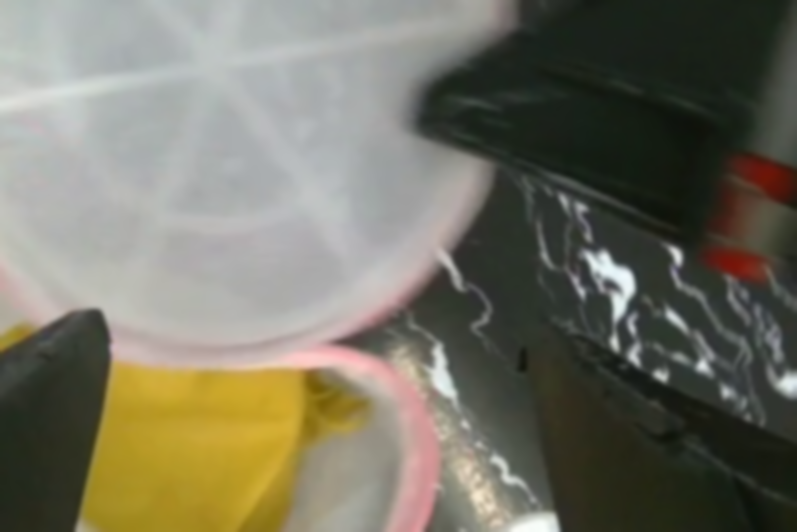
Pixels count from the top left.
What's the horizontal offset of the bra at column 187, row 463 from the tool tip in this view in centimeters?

5.1 cm left to line up with the bra at column 187, row 463.

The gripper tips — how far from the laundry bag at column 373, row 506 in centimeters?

Looks like 17.1 cm.

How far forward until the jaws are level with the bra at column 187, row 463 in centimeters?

5.3 cm or so.

